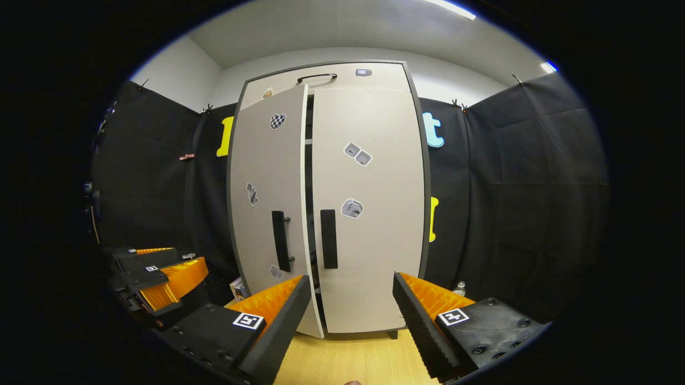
How far is the shoe cabinet @ (367, 76) from me, looking through this camera? A rough figure will do. Looks like 412 millimeters.
Estimate the camera's range to the surface at (364, 83). A rough figure will do. About 412 millimeters from the camera.
Which one is farther, camera-wise: the surface at (466, 312) or the surface at (440, 170)? The surface at (440, 170) lies farther out.
How far apart are the shoe cabinet @ (367, 76) and the surface at (370, 248) in real space, point to point? A rough figure will do. Around 539 millimeters.
i need the depth for the surface at (370, 248)
A rough figure will do. It's about 400 millimeters away.
Ranking the surface at (462, 205) and the surface at (417, 285) by distance from the camera, which comes out farther? The surface at (462, 205) is more distant.
How far does the surface at (380, 234) lie from the point of view of this shot? A rough figure will do. The depth is 399 millimeters.
